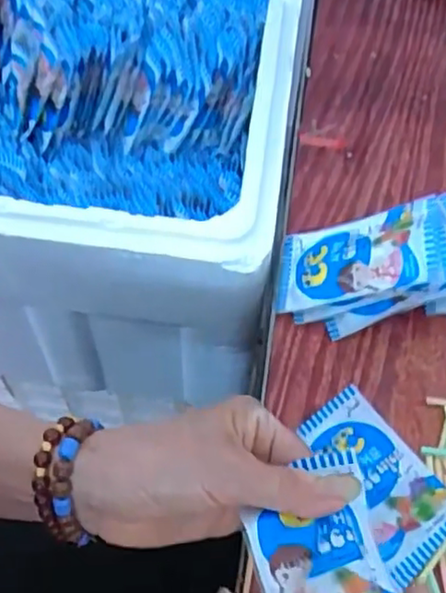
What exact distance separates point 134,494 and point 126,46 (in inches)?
17.33

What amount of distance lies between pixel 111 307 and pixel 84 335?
0.047 m

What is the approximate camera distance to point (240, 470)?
27.4 cm

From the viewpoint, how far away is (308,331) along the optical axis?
0.436 m

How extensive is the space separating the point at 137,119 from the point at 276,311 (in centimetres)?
28.2

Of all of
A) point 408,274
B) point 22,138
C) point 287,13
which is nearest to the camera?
point 408,274

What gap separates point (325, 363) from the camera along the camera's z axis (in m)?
0.420

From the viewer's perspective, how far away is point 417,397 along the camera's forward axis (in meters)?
0.411

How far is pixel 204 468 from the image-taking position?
0.272 m

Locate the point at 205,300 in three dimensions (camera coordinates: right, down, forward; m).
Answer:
(-0.013, 0.006, 0.480)

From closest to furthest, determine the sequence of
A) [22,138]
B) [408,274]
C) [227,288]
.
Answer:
[408,274], [227,288], [22,138]

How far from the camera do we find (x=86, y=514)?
0.927 feet

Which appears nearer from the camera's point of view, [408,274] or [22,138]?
[408,274]

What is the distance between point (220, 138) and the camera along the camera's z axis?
63.9cm

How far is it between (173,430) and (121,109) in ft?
1.400

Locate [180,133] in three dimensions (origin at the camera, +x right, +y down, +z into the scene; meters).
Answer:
(-0.039, -0.143, 0.645)

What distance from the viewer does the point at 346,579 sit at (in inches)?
9.31

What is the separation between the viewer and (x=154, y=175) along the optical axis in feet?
2.085

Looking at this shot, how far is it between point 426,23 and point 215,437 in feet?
1.501

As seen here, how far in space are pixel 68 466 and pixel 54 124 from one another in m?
0.449

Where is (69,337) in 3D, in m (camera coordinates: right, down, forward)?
(-0.126, 0.037, 0.536)

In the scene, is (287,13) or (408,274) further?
(287,13)
